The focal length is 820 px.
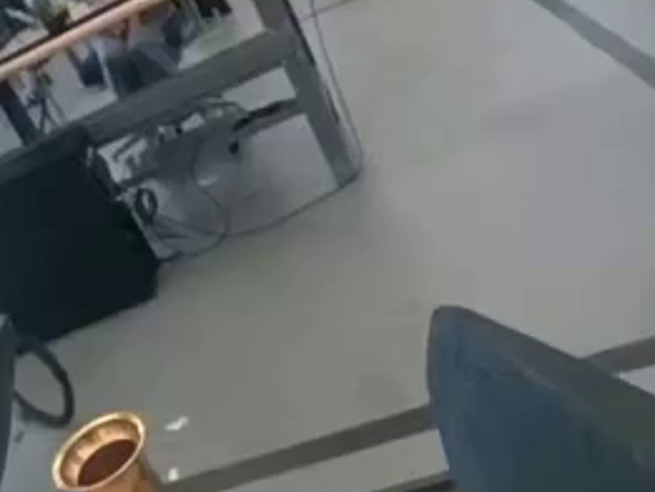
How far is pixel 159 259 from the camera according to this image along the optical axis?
284.8 centimetres

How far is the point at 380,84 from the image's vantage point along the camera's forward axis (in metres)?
3.435

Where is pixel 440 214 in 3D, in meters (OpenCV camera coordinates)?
(0.306, -0.092, 2.438)

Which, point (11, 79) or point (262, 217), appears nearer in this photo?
point (11, 79)

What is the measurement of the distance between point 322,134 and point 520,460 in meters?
2.804

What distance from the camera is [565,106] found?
105.56 inches

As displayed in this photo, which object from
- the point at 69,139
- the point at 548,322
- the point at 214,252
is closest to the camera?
the point at 548,322

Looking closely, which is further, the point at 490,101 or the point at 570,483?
the point at 490,101

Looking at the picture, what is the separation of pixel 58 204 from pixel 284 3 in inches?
39.27

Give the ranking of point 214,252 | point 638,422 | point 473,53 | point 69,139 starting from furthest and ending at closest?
1. point 473,53
2. point 214,252
3. point 69,139
4. point 638,422

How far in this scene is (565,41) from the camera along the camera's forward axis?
3087 millimetres

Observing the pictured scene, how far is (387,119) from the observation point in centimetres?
313.5

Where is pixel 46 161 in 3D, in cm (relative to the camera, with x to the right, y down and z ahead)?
(-85.9, -25.6, 237.8)

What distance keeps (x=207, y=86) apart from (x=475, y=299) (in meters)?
1.188

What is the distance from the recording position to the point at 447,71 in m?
3.273

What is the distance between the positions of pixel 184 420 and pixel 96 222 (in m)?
0.780

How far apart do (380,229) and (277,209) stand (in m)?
0.499

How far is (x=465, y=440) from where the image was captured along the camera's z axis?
0.333 feet

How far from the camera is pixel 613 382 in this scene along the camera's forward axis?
91 mm

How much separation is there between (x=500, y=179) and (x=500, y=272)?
0.450m

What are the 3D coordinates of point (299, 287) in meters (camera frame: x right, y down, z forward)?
(-0.089, 0.118, 2.389)

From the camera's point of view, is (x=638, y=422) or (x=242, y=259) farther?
(x=242, y=259)

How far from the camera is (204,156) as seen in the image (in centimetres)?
329.6
